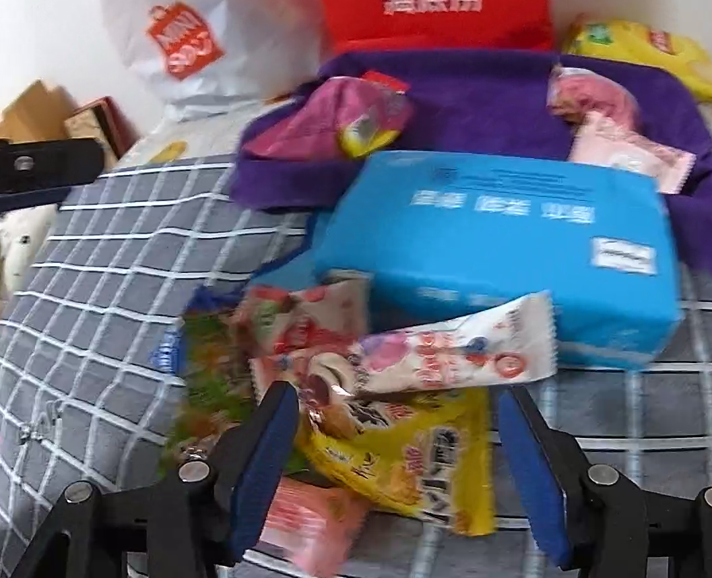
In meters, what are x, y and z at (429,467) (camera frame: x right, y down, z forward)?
(0.025, 0.064, 0.138)

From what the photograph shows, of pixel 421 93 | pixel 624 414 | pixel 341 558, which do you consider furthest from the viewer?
pixel 421 93

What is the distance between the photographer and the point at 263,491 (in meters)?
0.083

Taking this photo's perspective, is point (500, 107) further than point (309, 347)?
Yes

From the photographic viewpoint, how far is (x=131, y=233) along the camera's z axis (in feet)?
1.114

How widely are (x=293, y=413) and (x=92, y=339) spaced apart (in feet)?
0.791

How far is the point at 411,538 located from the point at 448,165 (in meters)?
0.167

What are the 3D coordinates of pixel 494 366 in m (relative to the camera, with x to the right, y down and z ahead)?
(0.051, 0.029, 0.147)

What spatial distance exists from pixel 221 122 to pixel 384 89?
0.252 m

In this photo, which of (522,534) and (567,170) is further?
(567,170)

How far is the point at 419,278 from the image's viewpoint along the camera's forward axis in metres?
0.161

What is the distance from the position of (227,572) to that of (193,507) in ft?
0.401

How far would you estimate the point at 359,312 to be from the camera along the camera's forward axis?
17.0cm

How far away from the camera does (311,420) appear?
0.499 ft

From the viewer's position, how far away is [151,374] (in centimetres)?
23.4

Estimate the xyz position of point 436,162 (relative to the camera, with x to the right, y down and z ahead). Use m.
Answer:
(0.039, -0.062, 0.193)

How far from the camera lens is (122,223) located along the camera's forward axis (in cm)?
35.3

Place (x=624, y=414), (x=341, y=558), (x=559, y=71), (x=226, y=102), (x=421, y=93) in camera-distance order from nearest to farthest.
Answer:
(x=341, y=558) → (x=624, y=414) → (x=559, y=71) → (x=421, y=93) → (x=226, y=102)

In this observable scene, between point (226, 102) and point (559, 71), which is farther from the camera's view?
point (226, 102)

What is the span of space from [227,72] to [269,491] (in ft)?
1.462

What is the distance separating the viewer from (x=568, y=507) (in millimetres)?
63

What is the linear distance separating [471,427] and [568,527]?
0.318 ft

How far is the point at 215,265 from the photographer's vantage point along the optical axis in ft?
0.915
